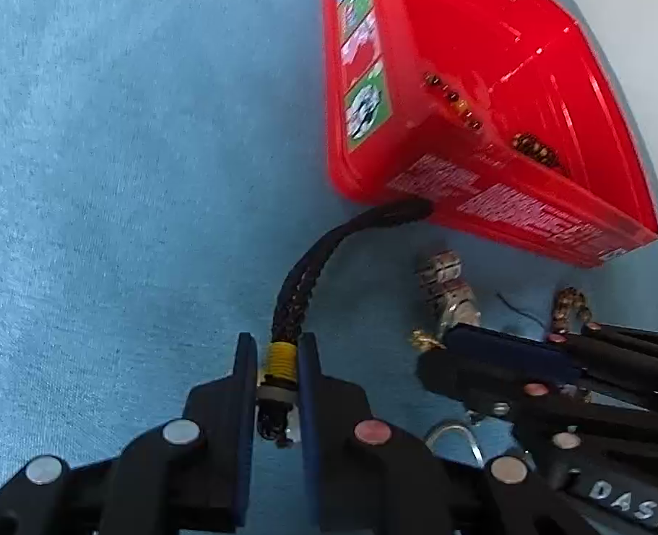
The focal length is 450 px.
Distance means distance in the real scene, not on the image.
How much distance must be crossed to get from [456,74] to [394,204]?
0.162m

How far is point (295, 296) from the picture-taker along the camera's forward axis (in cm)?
13.1

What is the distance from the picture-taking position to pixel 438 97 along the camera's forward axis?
268mm

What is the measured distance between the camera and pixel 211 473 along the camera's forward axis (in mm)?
71

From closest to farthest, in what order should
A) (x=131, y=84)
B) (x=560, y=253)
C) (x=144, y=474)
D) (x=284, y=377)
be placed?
1. (x=144, y=474)
2. (x=284, y=377)
3. (x=131, y=84)
4. (x=560, y=253)

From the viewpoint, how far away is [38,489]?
5.7cm

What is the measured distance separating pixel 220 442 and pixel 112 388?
6.7 cm

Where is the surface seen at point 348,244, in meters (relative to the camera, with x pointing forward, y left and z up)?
(0.193, -0.009, 0.010)

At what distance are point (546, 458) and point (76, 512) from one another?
118 mm

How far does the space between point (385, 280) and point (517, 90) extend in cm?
25.4

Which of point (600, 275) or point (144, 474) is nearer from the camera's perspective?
point (144, 474)

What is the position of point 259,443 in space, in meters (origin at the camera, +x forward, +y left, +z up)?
(0.146, 0.023, -0.062)

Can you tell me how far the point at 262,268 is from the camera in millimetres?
168

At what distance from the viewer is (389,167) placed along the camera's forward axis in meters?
0.178

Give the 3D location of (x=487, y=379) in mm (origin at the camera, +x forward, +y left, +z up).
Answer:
(144, -55, -39)

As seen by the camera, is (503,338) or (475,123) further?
(475,123)

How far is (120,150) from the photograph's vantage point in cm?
15.1

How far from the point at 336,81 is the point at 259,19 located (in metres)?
0.056

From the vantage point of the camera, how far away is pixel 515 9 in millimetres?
327

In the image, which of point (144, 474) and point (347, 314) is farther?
point (347, 314)

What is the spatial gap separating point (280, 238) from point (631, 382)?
15.5 centimetres

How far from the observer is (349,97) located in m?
0.194

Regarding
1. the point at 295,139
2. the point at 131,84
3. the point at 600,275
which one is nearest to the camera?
the point at 131,84
